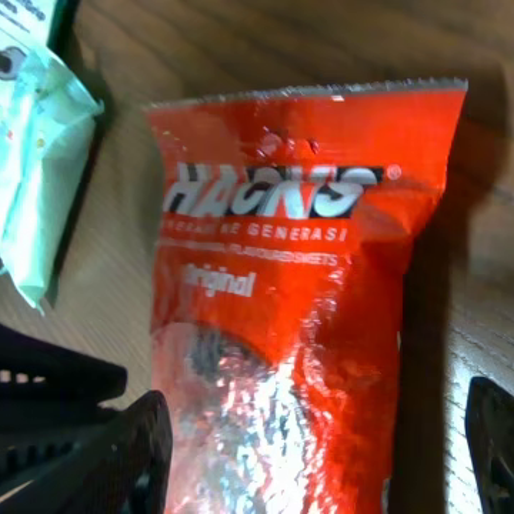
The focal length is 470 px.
1. relative position of the pale green pouch at (49, 127) wrt fingertips in gripper coords
left 12.2 cm; up 3.6 cm; forward 14.8 cm
2. relative position of the green packet at (14, 26) wrt fingertips in gripper coords
left 17.0 cm; up 8.1 cm; forward 22.2 cm
3. Robot, is the red pack under 3 cm from your finger tips? Yes or no?
no
